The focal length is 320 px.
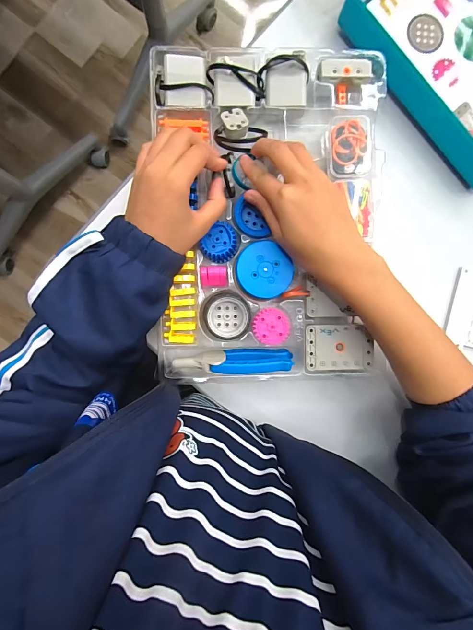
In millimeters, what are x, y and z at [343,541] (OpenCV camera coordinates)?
(59, 126, 176)

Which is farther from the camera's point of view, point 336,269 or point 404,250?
point 404,250

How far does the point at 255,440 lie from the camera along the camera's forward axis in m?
0.26

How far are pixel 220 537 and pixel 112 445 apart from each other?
7.6cm

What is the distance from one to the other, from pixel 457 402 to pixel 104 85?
3.839 feet

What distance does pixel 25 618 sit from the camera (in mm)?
114

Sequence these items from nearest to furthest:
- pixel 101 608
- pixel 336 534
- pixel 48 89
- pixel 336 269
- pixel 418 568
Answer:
1. pixel 101 608
2. pixel 418 568
3. pixel 336 534
4. pixel 336 269
5. pixel 48 89

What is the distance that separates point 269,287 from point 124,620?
270mm

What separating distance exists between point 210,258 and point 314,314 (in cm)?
12.7

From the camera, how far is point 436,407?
0.30m

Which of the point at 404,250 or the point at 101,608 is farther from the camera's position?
the point at 404,250

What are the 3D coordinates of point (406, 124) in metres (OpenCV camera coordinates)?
(0.197, -0.221, 0.367)

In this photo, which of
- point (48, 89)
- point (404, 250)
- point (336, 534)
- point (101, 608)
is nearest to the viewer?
point (101, 608)

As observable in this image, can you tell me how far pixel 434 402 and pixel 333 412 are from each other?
11.2 centimetres

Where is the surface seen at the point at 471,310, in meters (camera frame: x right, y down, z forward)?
(0.284, -0.006, 0.382)

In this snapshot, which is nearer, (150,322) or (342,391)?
(150,322)

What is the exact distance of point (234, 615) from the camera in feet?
0.46

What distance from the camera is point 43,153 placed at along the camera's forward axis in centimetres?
96.2

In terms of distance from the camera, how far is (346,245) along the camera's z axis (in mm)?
279

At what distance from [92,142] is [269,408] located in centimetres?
85.1

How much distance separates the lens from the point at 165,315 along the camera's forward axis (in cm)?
33.6

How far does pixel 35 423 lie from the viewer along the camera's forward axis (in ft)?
0.94

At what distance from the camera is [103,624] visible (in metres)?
0.13
